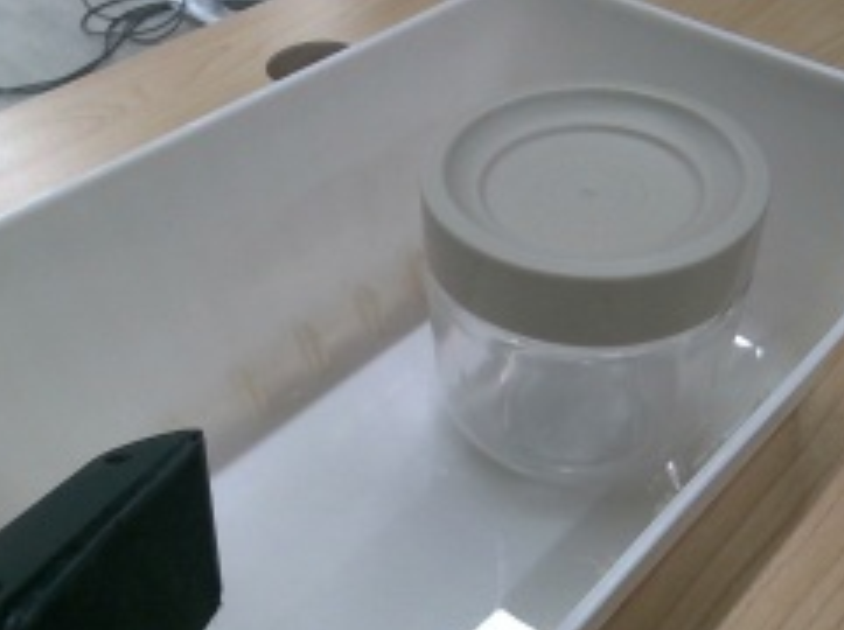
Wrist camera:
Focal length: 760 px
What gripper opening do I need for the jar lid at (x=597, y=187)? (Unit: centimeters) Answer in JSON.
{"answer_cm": 7.1}
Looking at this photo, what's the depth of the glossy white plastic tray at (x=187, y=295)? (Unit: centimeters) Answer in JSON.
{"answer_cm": 20.8}
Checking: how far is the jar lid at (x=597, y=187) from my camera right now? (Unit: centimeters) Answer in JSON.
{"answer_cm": 17.7}
